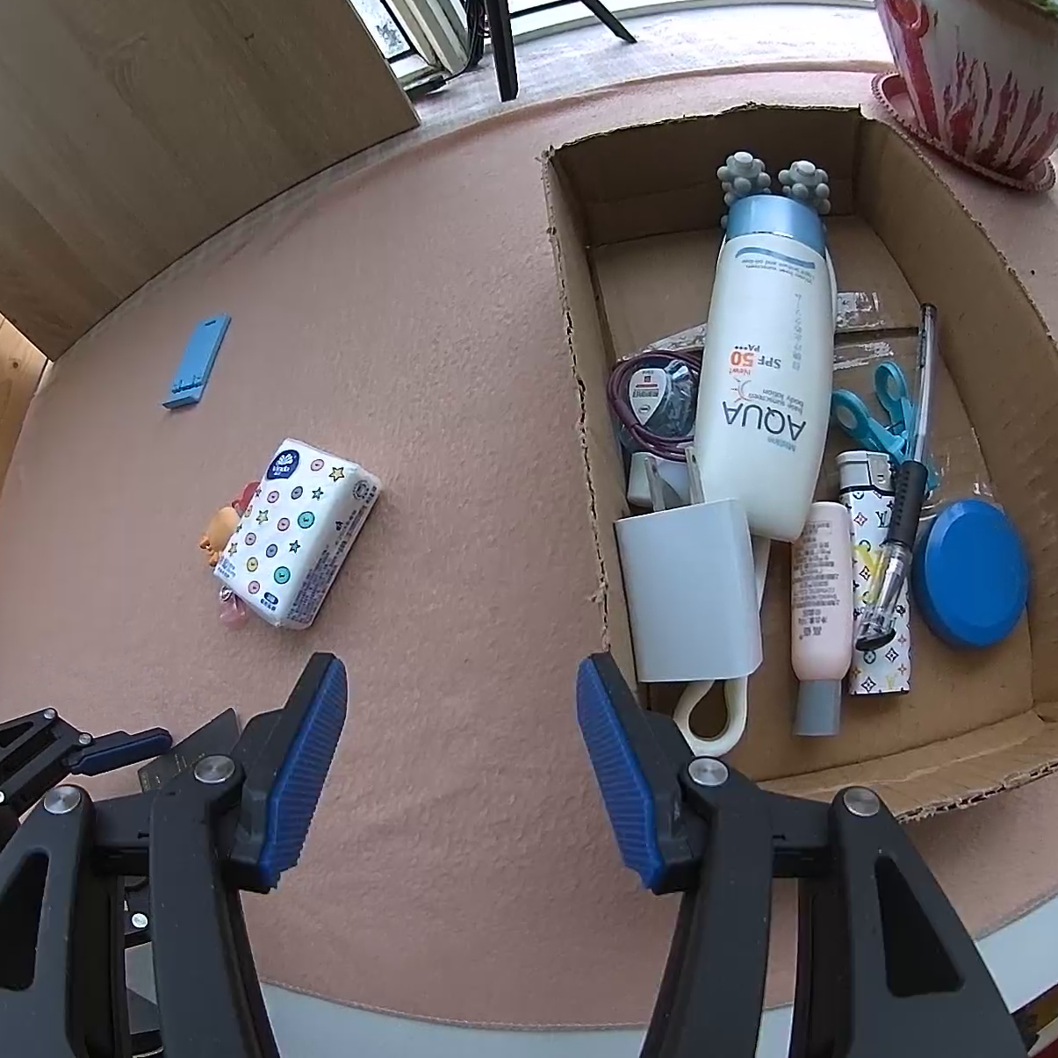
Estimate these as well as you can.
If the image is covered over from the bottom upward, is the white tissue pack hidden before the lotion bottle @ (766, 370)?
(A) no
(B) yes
B

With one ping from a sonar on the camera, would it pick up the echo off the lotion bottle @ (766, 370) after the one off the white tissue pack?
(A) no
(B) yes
A

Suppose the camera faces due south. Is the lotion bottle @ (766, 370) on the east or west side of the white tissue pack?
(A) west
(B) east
A

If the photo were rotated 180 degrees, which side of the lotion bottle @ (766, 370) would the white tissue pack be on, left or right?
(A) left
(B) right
B

